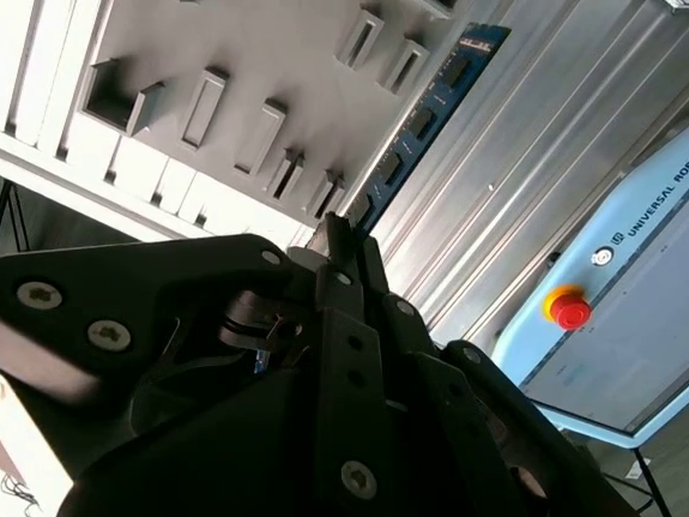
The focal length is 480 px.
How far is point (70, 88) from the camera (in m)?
0.350
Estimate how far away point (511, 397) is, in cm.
11.4
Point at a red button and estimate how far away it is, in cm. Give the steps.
Position in the image: (569, 311)
Edge pixels: (557, 298), (583, 324)
Size in the image = √((583 − 557)² + (324 − 298)²) = 37 px
Physical size ≈ 3.0 cm
Depth = focal length × physical size / size in the image = 480 × 3.0 / 37 = 38.9 cm
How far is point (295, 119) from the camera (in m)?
0.356
